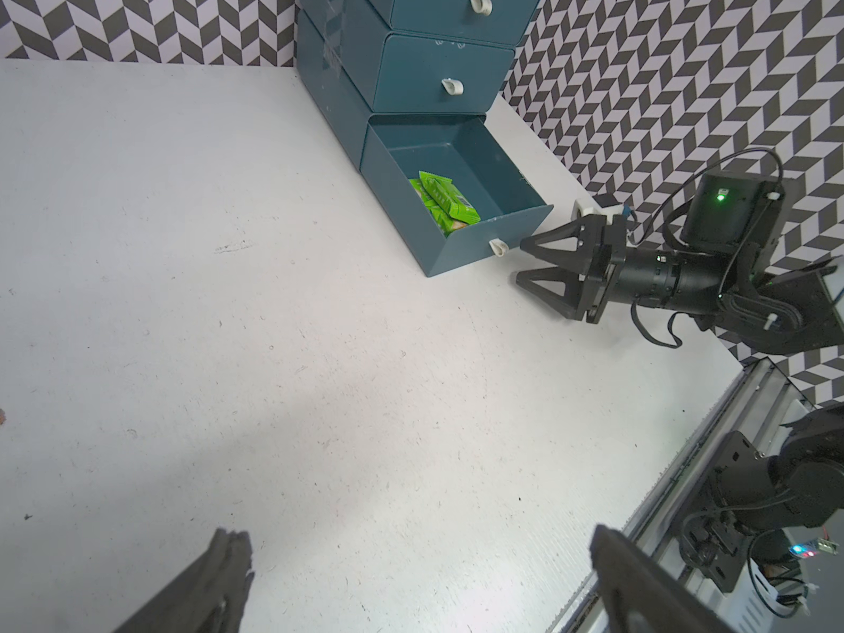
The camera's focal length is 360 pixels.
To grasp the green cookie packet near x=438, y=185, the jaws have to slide right.
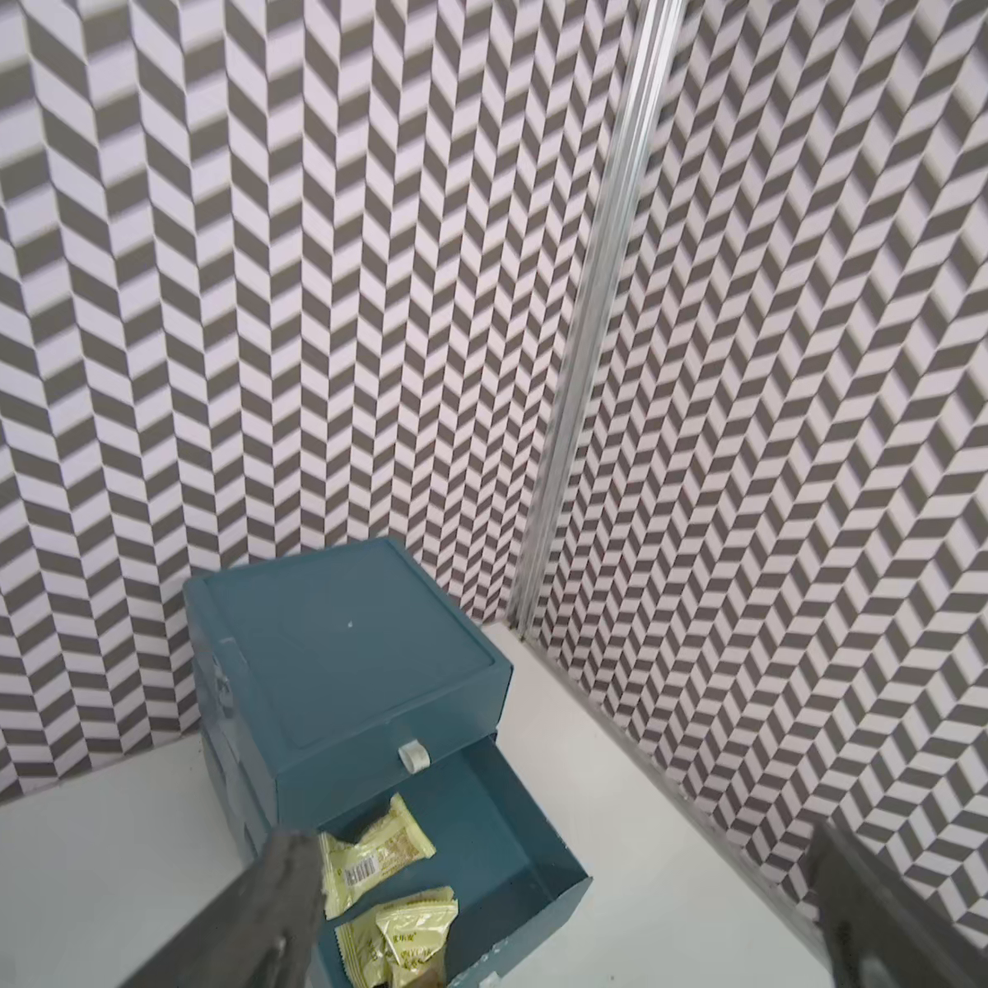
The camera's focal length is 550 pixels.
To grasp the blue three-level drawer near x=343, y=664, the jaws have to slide left.
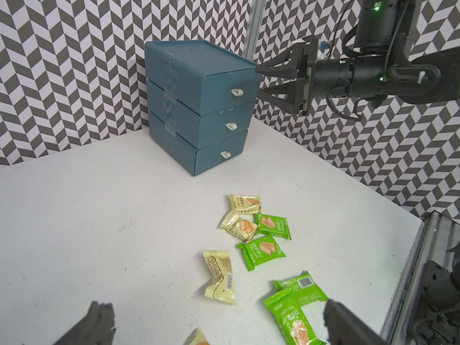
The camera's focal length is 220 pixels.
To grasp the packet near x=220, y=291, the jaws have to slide right.
